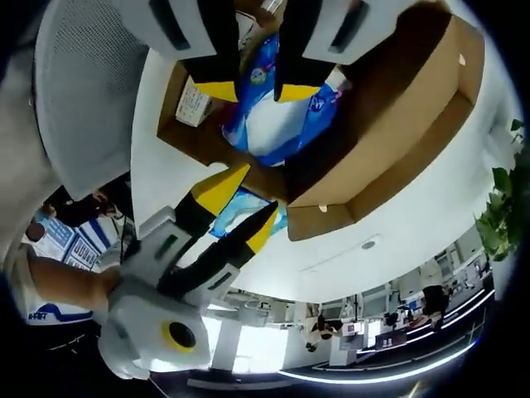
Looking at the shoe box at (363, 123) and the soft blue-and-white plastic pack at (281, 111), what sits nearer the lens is the shoe box.
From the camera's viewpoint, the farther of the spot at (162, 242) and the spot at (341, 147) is the spot at (341, 147).
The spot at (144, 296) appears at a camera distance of 8.4 centimeters.
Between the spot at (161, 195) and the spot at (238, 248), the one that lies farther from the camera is the spot at (161, 195).
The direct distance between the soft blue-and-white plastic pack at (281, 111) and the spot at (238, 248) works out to 12.7 centimeters.
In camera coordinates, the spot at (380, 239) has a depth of 35.4 centimeters.
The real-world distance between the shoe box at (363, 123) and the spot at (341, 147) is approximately 3.0 centimeters.
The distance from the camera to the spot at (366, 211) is 24.0 centimeters.
